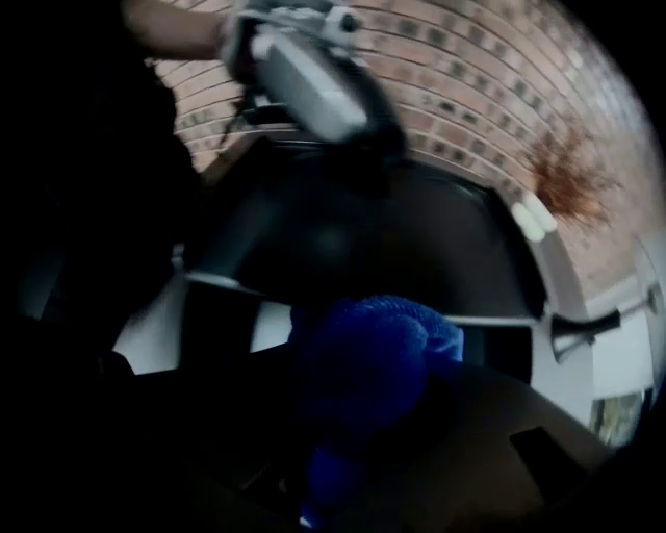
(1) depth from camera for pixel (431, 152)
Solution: Estimated at 39.1cm.
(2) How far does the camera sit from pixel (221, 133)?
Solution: Somewhere near 41.4cm.
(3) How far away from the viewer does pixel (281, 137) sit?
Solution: Pixel (281, 137) sits about 30.0cm away.
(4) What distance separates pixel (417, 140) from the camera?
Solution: Close to 37.0cm.
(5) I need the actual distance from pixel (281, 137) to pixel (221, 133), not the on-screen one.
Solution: Close to 38.1cm.
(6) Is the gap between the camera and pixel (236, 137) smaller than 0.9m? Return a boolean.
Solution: True
